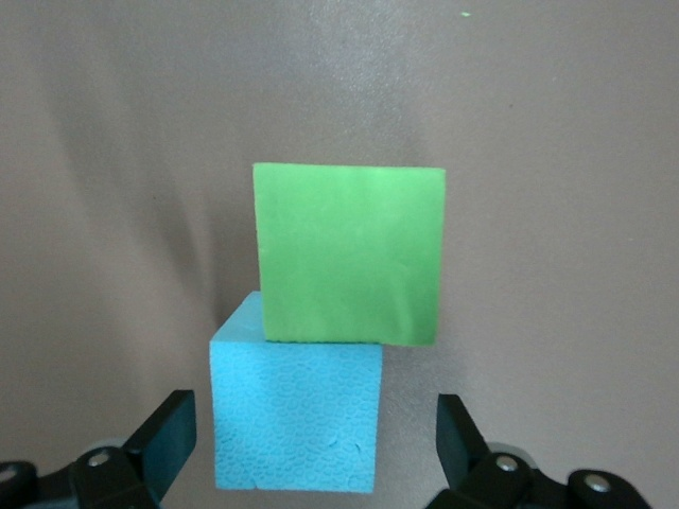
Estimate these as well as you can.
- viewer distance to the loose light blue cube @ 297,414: 0.14m
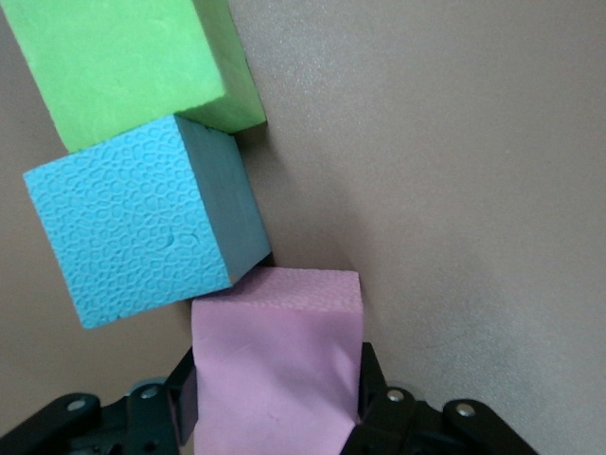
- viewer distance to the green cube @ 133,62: 0.12m
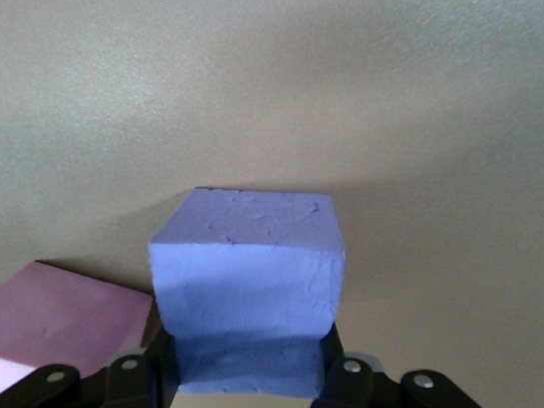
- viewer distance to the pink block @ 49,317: 0.16m
